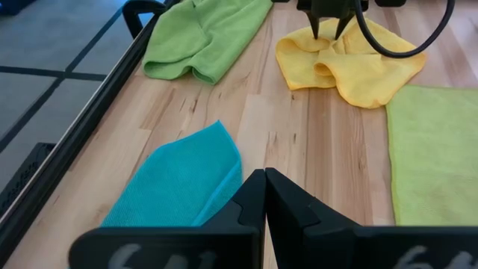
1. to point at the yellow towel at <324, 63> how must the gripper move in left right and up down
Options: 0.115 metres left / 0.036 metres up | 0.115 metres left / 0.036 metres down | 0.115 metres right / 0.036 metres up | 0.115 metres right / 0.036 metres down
0.115 metres right / 0.036 metres up
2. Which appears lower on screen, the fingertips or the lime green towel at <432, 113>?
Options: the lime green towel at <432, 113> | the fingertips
the fingertips
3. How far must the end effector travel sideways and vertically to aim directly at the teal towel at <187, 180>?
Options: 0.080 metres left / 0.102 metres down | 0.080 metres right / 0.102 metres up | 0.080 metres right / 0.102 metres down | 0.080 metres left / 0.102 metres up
0.080 metres left / 0.102 metres down
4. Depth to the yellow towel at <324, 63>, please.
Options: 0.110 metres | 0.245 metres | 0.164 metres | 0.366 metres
0.366 metres
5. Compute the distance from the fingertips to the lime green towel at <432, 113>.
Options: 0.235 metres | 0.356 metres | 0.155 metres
0.356 metres
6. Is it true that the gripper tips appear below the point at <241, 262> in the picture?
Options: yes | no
no
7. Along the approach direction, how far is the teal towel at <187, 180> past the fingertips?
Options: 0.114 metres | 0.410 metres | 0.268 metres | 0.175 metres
0.175 metres
